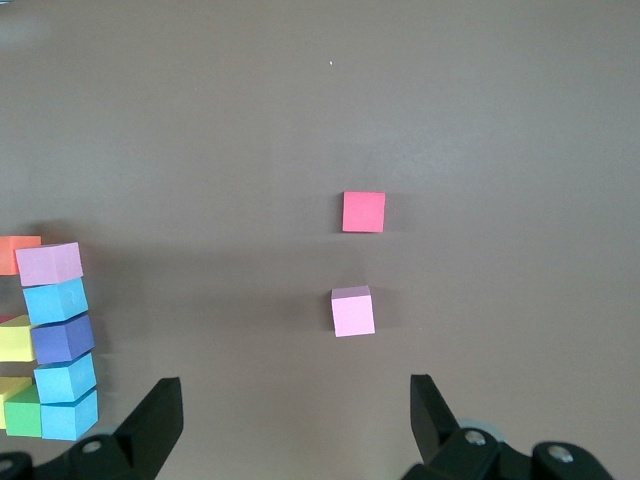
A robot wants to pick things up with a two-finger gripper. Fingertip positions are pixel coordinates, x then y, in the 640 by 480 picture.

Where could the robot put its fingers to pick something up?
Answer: [[327, 312], [377, 306]]

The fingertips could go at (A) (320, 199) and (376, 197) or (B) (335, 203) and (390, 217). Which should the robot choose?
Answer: B

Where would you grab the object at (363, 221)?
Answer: [[337, 209], [388, 213]]

